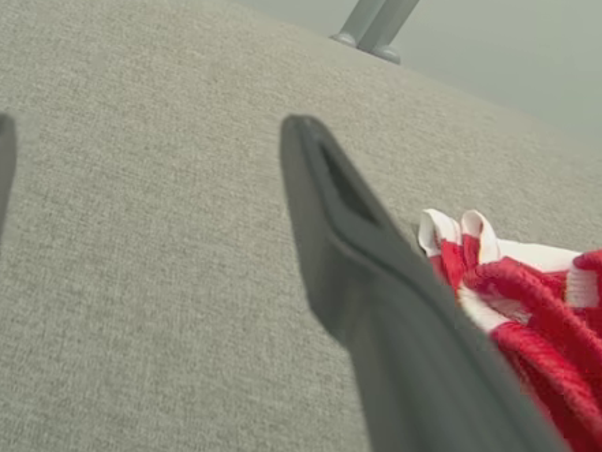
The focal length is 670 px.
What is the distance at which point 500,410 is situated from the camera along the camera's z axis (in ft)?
0.242

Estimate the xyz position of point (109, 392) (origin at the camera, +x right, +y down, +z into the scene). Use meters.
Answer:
(-0.057, 0.051, 0.205)

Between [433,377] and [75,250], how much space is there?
17.4cm

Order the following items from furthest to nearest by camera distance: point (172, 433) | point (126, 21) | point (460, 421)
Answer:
point (126, 21)
point (172, 433)
point (460, 421)

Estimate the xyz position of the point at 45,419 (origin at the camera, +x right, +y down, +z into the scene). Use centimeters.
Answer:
(-7.1, 5.6, 18.9)

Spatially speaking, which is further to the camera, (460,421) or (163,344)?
(163,344)

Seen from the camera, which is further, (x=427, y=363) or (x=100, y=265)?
(x=100, y=265)

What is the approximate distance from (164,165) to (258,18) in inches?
7.73

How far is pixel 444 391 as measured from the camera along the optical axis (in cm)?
7.5

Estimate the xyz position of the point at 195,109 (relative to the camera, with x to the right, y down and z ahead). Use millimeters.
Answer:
(-48, -54, 314)

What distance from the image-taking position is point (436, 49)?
810 mm

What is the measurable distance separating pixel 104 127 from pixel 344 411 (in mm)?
141

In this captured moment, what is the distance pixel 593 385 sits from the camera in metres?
0.268

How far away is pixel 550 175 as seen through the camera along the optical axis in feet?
1.485

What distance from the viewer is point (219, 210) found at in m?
0.277

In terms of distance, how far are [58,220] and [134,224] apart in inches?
1.19

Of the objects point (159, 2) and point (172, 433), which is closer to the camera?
point (172, 433)

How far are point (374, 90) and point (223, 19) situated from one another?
102 mm

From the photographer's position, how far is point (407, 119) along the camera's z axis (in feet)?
1.359

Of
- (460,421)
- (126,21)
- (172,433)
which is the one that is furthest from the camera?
(126,21)

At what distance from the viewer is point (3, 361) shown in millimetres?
190

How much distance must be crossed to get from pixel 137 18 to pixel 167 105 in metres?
0.080

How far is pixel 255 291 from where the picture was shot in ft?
0.851
